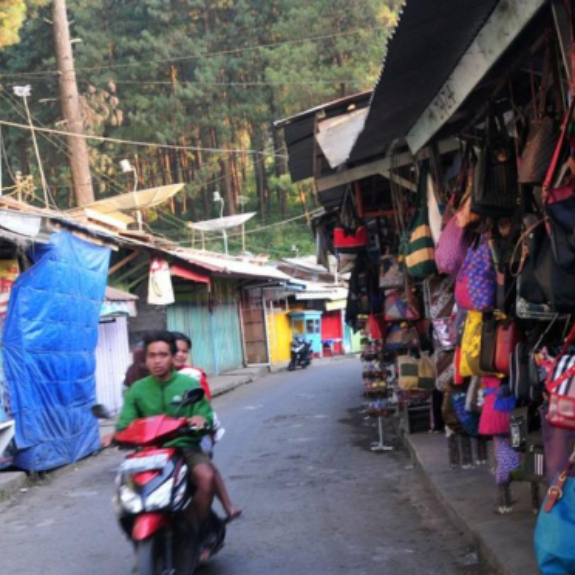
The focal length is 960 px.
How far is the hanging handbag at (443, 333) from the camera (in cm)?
848.4
